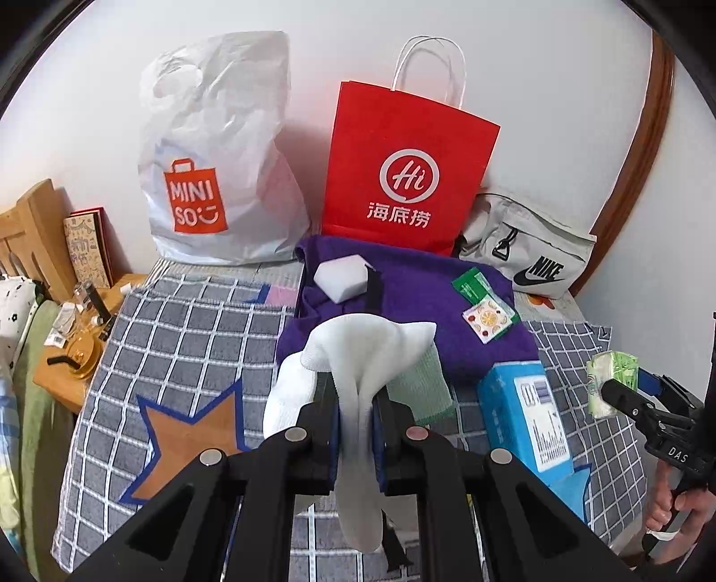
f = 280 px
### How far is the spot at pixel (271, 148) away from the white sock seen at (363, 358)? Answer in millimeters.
It comes to 269 millimeters.

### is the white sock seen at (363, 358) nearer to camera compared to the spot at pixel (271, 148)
Yes

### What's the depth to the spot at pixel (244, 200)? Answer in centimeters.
Somewhere near 28.3 centimeters.

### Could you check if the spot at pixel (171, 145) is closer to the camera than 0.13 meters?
No

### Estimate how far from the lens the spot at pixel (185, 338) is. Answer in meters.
Maybe 0.294 meters.

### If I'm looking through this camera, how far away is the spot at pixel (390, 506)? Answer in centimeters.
Roughly 9.9 centimeters from the viewpoint.

